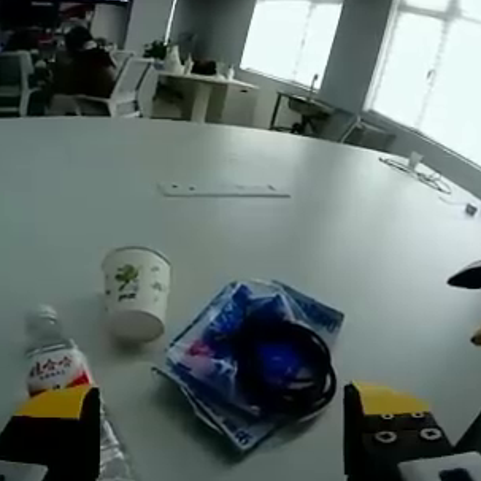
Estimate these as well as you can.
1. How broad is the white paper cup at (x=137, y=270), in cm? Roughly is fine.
6
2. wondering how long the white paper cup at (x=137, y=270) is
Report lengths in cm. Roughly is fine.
9
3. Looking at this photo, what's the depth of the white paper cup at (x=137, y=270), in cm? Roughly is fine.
30
